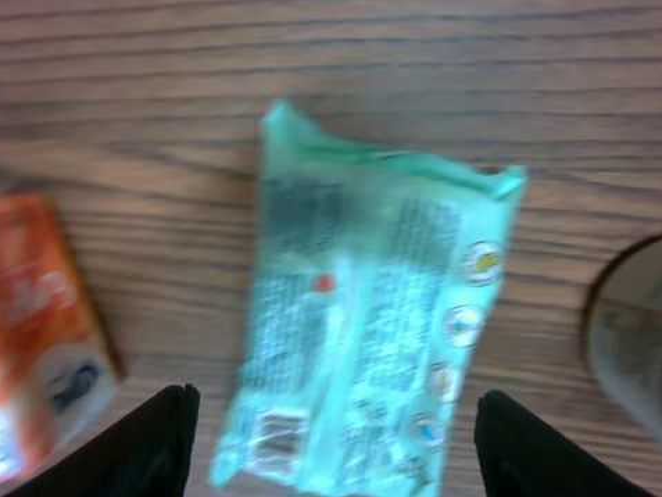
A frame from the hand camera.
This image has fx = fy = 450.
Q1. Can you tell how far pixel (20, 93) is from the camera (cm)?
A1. 14.9 centimetres

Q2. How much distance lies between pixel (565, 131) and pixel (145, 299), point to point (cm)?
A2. 15.4 centimetres

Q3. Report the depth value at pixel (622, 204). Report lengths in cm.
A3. 14.8 centimetres

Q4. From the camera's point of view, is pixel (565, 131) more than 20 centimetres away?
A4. no

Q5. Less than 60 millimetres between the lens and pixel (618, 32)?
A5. no

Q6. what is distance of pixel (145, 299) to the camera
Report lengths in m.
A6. 0.160 metres

